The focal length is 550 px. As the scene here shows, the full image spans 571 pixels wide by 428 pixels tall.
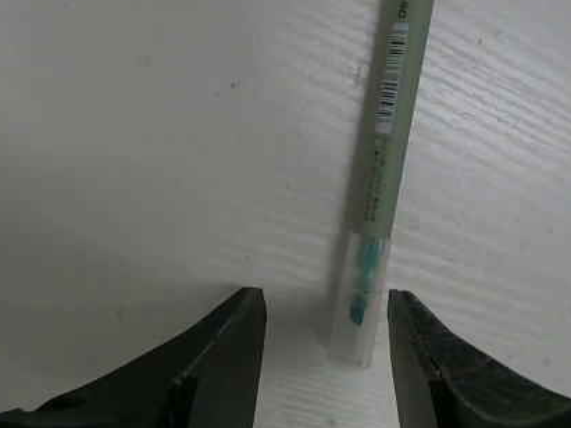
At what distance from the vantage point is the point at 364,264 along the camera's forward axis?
0.509 feet

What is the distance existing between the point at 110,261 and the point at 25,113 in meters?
0.04

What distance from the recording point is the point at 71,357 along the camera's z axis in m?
0.15

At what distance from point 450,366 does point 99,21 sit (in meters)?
0.12

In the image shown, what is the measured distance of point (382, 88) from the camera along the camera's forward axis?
153 mm

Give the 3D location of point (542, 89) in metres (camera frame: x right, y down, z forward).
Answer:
(0.078, -0.038, 0.159)

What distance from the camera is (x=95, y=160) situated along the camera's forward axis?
0.15 meters

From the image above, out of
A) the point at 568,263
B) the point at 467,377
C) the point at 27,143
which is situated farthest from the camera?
the point at 568,263

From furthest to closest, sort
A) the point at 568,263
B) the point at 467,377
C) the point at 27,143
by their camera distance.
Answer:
the point at 568,263, the point at 27,143, the point at 467,377

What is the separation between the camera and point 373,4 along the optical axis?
15.1 cm

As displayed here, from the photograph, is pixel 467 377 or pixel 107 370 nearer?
pixel 467 377

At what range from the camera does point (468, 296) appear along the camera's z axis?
0.538 ft

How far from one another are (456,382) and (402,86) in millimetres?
94

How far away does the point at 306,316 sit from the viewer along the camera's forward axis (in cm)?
15.9

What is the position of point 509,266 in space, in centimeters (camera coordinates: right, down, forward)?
(7.1, 1.6, 16.4)

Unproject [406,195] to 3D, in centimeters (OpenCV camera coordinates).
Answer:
(3.6, -0.5, 15.8)

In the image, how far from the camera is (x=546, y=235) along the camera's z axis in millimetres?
164

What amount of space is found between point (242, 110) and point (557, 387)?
0.446ft

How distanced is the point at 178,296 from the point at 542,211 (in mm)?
113

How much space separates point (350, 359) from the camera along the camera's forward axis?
6.38 inches

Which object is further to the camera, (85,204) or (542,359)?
(542,359)

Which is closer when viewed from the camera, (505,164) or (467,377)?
(467,377)

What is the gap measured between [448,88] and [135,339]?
11.4cm
